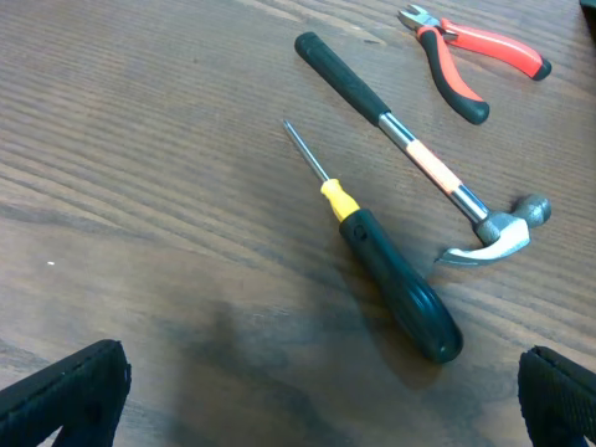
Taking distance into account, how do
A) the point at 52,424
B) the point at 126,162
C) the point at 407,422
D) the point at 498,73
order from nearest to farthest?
the point at 52,424 < the point at 407,422 < the point at 126,162 < the point at 498,73

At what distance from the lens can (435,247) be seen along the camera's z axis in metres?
0.199

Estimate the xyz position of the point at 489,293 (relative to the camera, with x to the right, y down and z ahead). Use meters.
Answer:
(0.093, 0.034, 0.188)

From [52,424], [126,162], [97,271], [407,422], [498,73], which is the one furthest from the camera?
[498,73]

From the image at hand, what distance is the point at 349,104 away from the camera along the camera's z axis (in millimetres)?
242

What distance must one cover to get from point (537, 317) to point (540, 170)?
0.091 m

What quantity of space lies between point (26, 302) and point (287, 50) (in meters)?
0.200

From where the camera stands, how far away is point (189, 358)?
17.1 centimetres

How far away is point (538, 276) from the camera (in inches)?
7.62

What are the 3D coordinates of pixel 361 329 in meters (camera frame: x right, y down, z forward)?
(0.029, 0.048, 0.179)

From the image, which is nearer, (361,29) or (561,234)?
(561,234)

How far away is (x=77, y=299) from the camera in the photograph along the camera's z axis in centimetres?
18.2

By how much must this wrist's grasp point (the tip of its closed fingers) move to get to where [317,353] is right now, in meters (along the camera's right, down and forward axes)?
(0.003, 0.022, 0.078)

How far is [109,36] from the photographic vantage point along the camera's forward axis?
26.0 centimetres

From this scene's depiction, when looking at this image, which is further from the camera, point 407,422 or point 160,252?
point 160,252

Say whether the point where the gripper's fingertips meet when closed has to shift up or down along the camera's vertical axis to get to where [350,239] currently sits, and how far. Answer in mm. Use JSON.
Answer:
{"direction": "up", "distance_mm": 27}

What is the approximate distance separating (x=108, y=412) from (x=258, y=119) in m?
0.176

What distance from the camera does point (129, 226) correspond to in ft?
0.653

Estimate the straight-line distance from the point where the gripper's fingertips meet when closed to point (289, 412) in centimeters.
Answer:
8.0

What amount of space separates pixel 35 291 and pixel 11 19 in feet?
0.618

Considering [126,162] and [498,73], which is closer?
[126,162]

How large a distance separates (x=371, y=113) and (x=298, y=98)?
45mm

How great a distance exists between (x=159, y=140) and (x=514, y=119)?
8.37 inches

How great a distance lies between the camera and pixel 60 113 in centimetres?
23.0

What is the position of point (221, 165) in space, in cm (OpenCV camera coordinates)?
(-4.0, -3.1, 21.7)

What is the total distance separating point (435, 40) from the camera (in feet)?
0.849

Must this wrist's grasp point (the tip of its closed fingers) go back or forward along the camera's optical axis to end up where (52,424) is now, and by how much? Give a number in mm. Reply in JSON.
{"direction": "back", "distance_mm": 21}
